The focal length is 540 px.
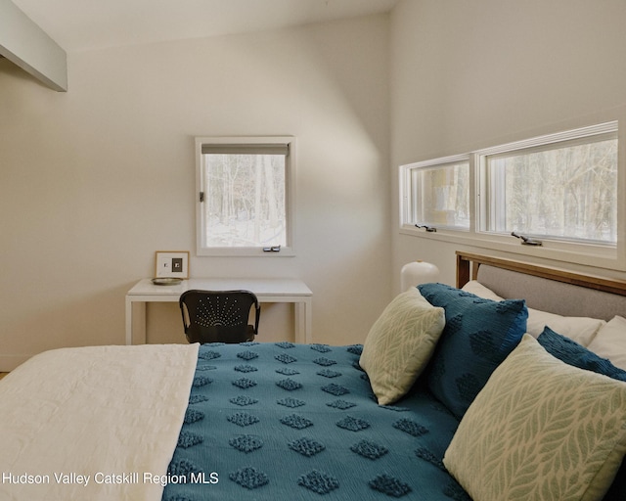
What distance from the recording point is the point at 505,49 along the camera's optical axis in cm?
243

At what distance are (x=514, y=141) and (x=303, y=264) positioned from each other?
2.16m

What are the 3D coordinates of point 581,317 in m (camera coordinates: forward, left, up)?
(1.72, -0.85, -0.21)

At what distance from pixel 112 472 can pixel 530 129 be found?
196 cm

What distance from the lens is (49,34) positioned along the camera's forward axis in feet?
11.9

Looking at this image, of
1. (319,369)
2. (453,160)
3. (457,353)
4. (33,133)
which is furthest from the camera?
(33,133)

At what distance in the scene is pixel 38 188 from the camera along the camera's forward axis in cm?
409

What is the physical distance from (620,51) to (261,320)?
3.12 meters

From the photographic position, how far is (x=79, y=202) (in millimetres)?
4102

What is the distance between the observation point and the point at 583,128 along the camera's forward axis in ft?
6.32

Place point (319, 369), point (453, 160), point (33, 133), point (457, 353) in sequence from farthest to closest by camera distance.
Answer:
point (33, 133)
point (453, 160)
point (319, 369)
point (457, 353)

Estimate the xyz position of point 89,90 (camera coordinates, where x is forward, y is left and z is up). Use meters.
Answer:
(4.04, 1.66, 1.19)

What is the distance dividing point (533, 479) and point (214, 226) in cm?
346

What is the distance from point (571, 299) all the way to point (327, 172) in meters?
2.60

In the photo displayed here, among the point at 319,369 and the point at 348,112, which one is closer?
the point at 319,369

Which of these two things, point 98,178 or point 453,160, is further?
point 98,178

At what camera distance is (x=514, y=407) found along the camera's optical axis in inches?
45.4

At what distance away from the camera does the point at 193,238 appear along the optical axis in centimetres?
416

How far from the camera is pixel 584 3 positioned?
1.87 m

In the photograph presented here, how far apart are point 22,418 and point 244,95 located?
9.96 feet

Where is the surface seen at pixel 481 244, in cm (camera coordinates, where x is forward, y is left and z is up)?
(274, -85, 3)

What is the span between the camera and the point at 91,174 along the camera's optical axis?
4.10m
